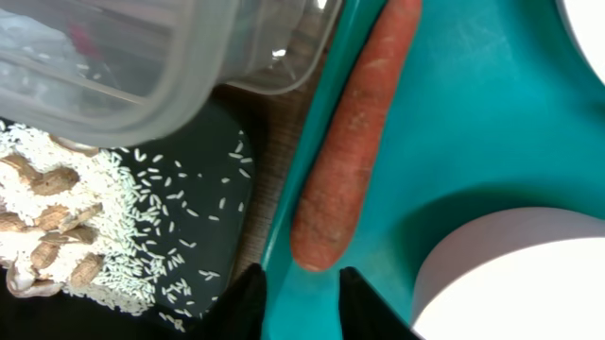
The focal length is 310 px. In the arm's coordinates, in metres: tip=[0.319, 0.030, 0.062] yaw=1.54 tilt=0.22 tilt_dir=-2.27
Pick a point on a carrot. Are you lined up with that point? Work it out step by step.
Carrot: at (331, 202)
Where the gripper would land: (317, 221)
Error right in the image ≈ 0.006 m
Error up in the image ≈ 0.009 m
Image right, in the arm's axes = (cos(yaw), sin(yaw)) = (cos(1.54), sin(1.54)) = (0.031, 1.000)
Image up, in the arm's axes = (-sin(yaw), cos(yaw)) = (-1.000, 0.031)
Move = error right × image right + error up × image up = 0.006 × (0.031, 1.000) + 0.009 × (-1.000, 0.031) = (-0.009, 0.006) m
New position = tip + move = (0.319, 0.030) + (-0.009, 0.006) = (0.310, 0.036) m
Length of the move = √((-0.009)² + 0.006²) = 0.011 m
Lined up (within 0.02 m)? 0.011 < 0.02, so yes
